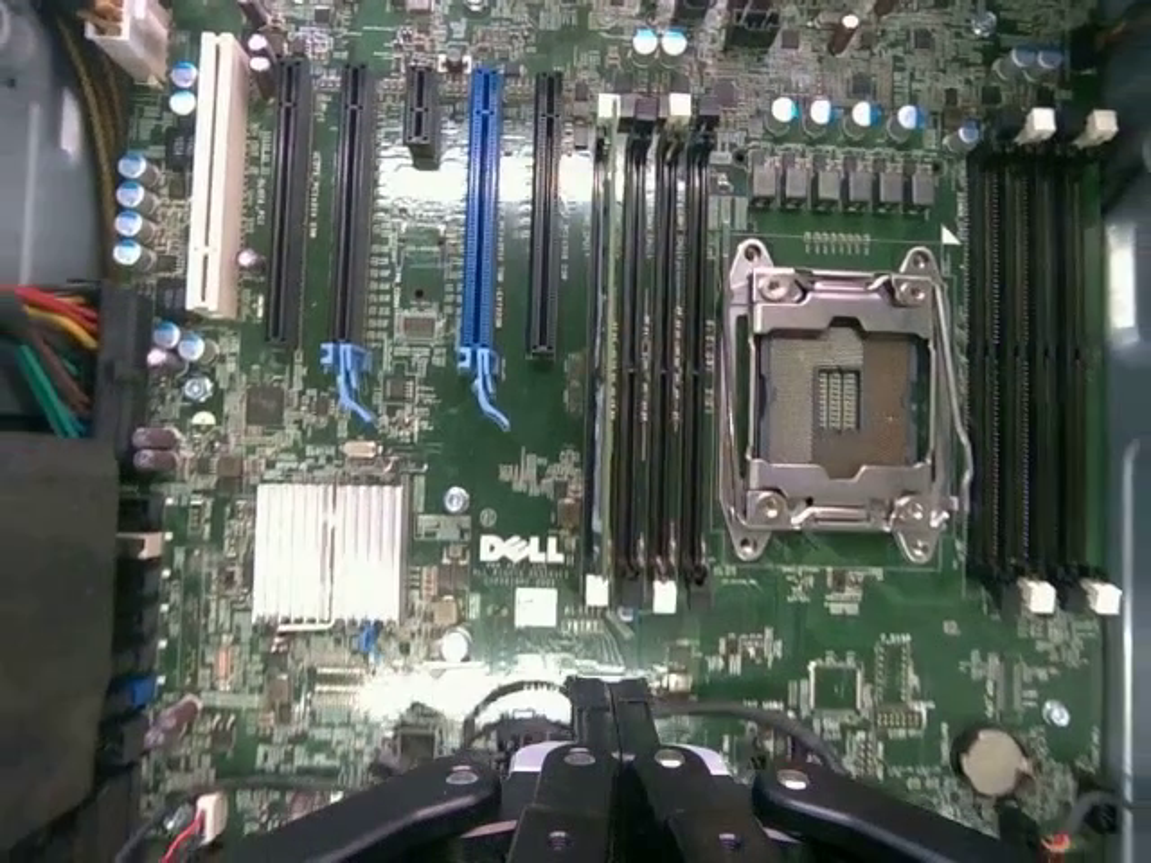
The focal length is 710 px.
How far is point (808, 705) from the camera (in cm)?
22.5
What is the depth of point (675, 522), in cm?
22.3
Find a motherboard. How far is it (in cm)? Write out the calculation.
Pixel: (605, 337)
Endpoints: (150, 417), (1101, 414)
Apparent size = sqrt((1101 - 150)**2 + (417 - 414)**2) = 951 px
Physical size ~ 30.8 cm
Distance from the camera = focal length * physical size / apparent size = 710 * 30.8 / 951 = 23.0 cm
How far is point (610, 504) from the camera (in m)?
0.22
